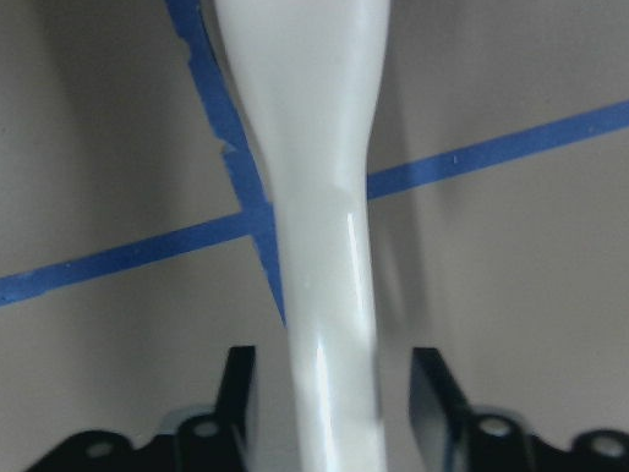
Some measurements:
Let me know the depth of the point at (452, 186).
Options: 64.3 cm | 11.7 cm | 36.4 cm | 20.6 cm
20.6 cm
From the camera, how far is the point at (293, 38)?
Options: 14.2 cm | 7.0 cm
14.2 cm
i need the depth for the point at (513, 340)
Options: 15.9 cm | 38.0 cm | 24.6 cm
24.6 cm
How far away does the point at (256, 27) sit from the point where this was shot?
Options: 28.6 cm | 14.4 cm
14.4 cm
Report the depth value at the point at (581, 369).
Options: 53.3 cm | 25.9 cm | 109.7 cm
25.9 cm
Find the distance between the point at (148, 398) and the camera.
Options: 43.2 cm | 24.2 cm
24.2 cm
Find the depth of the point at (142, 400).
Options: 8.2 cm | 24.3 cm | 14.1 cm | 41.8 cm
24.3 cm
